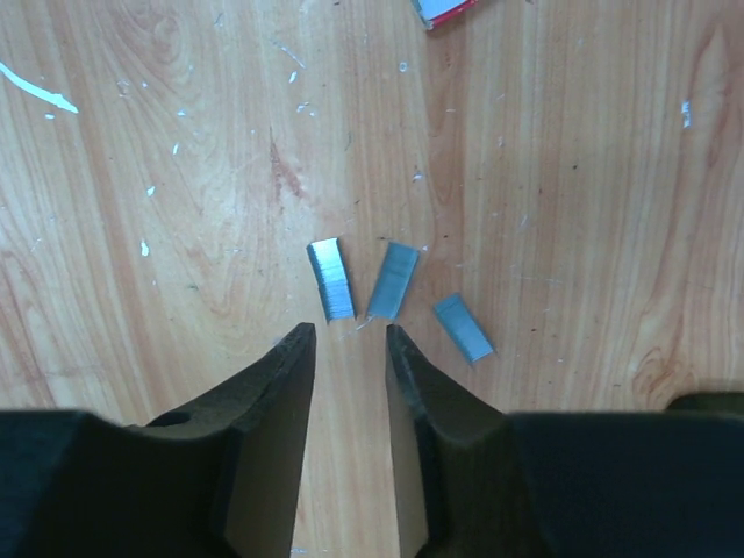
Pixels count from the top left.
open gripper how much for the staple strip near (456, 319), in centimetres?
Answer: 1.3 centimetres.
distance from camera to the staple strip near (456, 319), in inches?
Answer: 7.6 inches.
